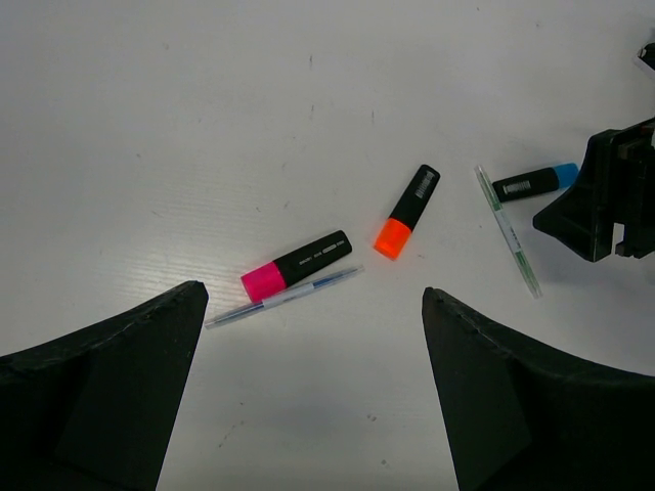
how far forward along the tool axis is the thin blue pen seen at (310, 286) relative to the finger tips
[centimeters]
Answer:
12.6
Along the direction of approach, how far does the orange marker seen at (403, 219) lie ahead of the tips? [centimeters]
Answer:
18.7
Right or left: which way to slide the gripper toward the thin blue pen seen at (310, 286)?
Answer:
left
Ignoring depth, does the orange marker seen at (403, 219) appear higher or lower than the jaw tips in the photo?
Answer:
higher
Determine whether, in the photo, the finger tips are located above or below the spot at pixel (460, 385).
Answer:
above
